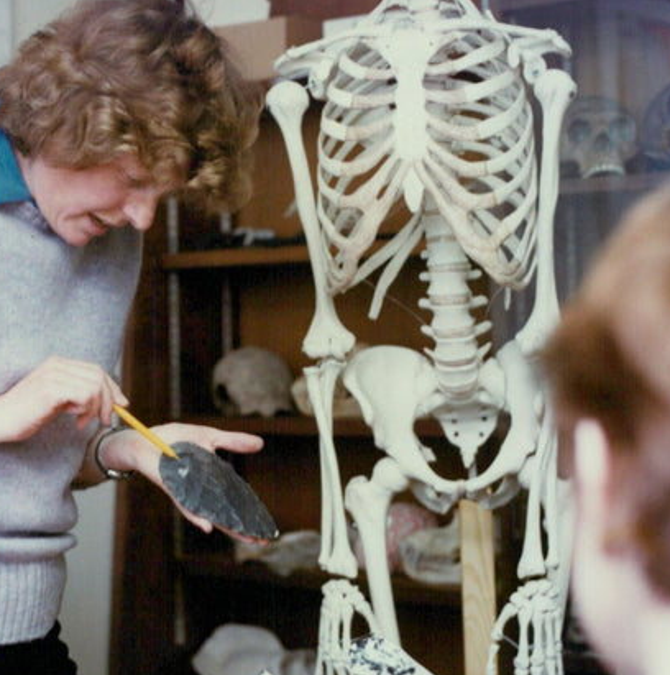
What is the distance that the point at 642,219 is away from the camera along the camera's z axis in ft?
2.28

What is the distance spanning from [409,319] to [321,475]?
20 cm

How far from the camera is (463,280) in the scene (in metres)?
1.68

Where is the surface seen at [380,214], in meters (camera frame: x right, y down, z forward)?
(0.05, -0.13, 1.65)

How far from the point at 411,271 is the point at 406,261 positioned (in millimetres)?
12

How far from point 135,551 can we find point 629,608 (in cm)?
105

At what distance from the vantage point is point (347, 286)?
1.73 meters

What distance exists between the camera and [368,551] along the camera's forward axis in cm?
177

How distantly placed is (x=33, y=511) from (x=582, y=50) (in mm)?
855

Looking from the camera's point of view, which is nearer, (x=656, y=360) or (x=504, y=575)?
(x=656, y=360)

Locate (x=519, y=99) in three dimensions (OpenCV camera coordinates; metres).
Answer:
(0.19, -0.24, 1.63)

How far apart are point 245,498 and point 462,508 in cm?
34

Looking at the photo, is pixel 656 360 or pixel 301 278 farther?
pixel 301 278

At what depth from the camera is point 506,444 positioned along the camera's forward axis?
1.73 metres

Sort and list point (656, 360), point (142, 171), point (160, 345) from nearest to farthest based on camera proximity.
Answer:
point (656, 360)
point (142, 171)
point (160, 345)

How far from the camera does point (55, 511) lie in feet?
5.25

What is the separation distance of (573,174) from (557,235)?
0.16m

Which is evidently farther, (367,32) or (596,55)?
(596,55)

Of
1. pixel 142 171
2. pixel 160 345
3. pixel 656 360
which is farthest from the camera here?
pixel 160 345

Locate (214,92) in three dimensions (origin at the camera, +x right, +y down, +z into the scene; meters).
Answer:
(-0.12, -0.24, 1.55)

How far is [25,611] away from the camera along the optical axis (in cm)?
158

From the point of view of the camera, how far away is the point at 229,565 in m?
1.77

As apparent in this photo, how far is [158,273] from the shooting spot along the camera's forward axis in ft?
5.79
